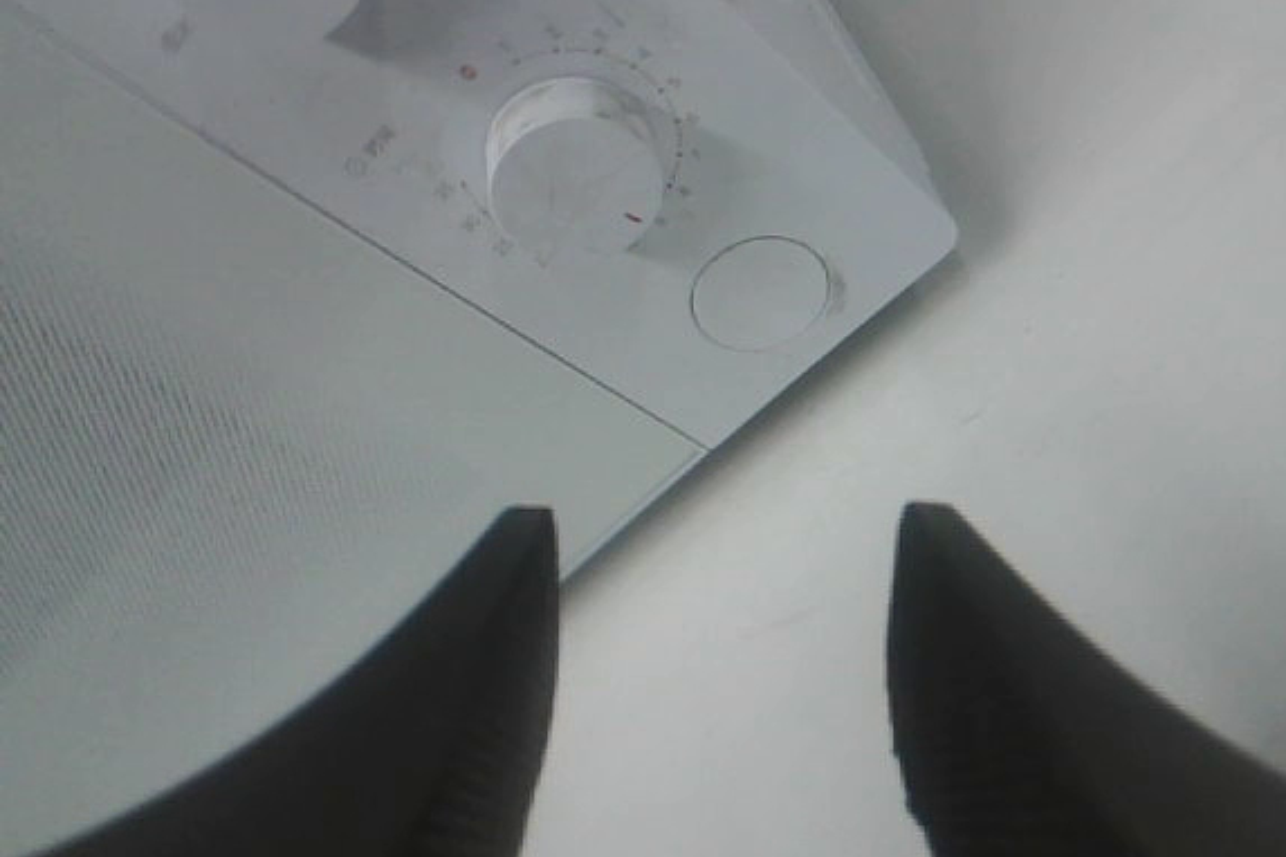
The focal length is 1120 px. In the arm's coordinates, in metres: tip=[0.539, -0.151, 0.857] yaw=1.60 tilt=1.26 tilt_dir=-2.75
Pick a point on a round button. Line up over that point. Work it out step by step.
Round button: pixel (759, 292)
Going straight down, the gripper lands at: (1247, 823)
Gap right in the image ≈ -0.062 m
Gap up in the image ≈ 0.130 m
Image right, in the arm's axes = (cos(yaw), sin(yaw)) = (cos(1.60), sin(1.60)) = (-0.029, 1.000)
Image up, in the arm's axes = (-sin(yaw), cos(yaw)) = (-1.000, -0.029)
Move = gap right × image right + gap up × image up = -0.062 × (-0.029, 1.000) + 0.130 × (-1.000, -0.029) = (-0.128, -0.066) m
Target = tip + move = (0.539, -0.151) + (-0.128, -0.066) = (0.411, -0.217) m
Length of the move = √((-0.128)² + (-0.066)²) = 0.144 m
Already lined up (within 0.02 m)? 0.144 ≥ 0.02, so no
